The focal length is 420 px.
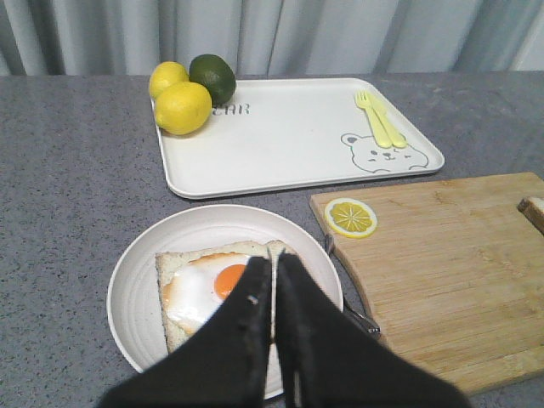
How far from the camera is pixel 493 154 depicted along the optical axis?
0.630 meters

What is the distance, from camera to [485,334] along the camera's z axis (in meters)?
0.371

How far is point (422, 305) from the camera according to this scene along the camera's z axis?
0.385 m

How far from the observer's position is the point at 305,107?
66.7 centimetres

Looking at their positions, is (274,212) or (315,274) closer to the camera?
(315,274)

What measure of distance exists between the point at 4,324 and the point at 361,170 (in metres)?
0.422

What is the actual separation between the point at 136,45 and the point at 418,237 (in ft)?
1.665

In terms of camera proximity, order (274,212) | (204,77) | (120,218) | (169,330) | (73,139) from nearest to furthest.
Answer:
(169,330) → (120,218) → (274,212) → (73,139) → (204,77)

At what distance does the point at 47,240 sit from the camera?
0.404 m

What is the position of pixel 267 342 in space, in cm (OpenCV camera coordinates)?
(-0.1, 3.4, 9.1)

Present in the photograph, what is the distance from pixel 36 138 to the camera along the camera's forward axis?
521 millimetres

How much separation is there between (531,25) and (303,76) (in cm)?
51.0

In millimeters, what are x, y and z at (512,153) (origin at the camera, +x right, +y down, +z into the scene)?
(363, -48, 638)

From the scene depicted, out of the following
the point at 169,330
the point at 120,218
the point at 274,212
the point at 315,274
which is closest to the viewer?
the point at 169,330

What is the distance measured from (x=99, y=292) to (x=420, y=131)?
51.3 cm

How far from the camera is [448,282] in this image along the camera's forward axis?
41.2 cm

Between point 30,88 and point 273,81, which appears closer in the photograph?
point 30,88

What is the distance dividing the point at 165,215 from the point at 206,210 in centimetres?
5.3

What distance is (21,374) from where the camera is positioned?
0.308 meters

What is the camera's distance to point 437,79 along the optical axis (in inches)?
32.02

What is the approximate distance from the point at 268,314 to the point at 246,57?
68.2 centimetres

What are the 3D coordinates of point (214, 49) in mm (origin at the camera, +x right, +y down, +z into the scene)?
(-97, -226, 698)

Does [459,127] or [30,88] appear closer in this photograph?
[30,88]
